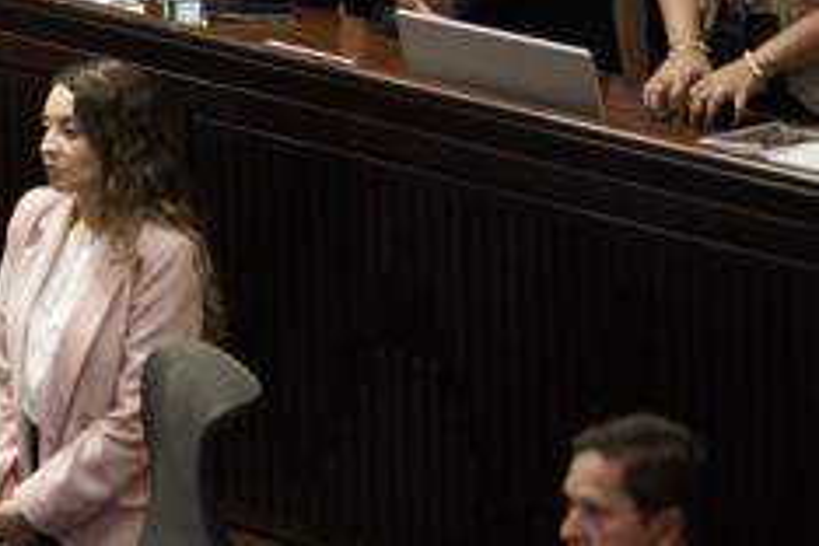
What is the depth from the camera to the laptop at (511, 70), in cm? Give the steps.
Opposite edges: (397, 40), (602, 87)
True size across the line of sight ~ 30.5 cm
Apparent size = sqrt((602 - 397)**2 + (87 - 40)**2) = 210 px
Focal length ~ 9580 px
Depth = focal length * true size / apparent size = 9580 * 30.5 / 210 = 1391.4 cm
